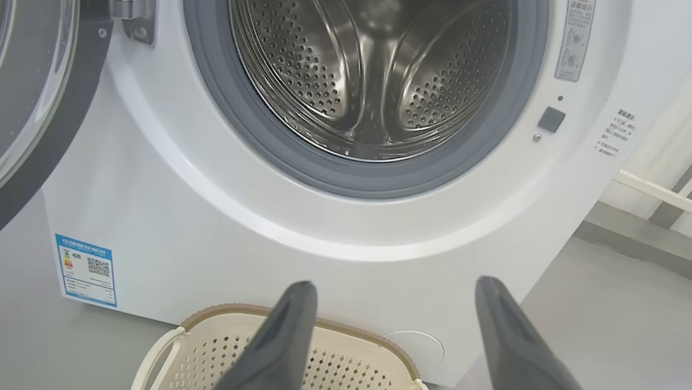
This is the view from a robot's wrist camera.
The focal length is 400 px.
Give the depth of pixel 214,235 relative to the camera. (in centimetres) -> Close to 47.7 centimetres.
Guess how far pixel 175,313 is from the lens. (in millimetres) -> Roughly 553 millimetres.
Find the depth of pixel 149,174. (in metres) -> Roughly 0.443 metres.
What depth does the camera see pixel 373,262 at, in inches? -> 18.8 inches or so.
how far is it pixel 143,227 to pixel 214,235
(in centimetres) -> About 7.7 centimetres, straight-line.
